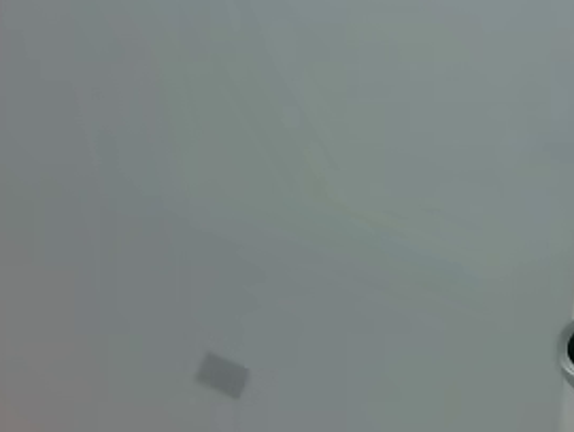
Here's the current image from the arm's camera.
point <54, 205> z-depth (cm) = 83.8
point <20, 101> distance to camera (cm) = 84.7
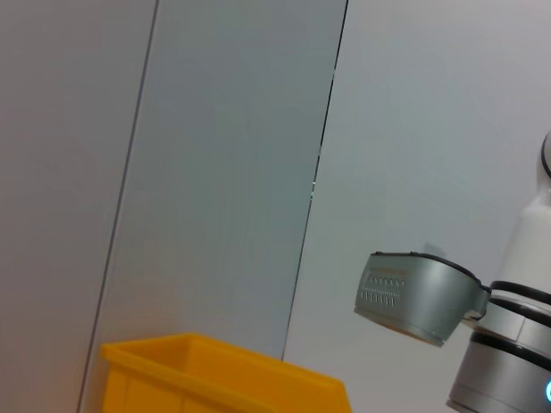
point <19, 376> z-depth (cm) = 43.8
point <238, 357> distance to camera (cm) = 58.0
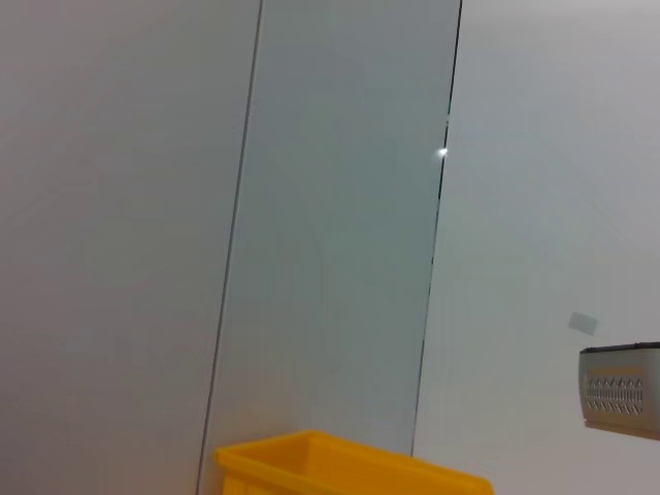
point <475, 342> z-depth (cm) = 83.4
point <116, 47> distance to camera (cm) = 42.9
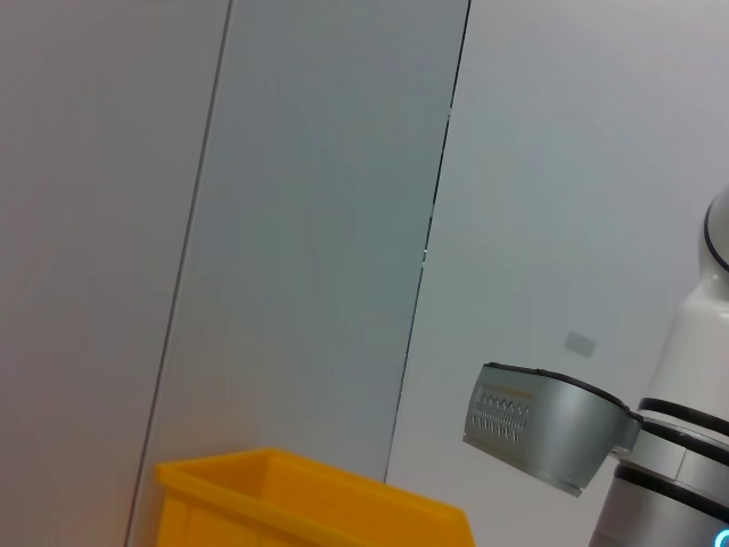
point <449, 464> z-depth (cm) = 82.5
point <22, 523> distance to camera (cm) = 42.7
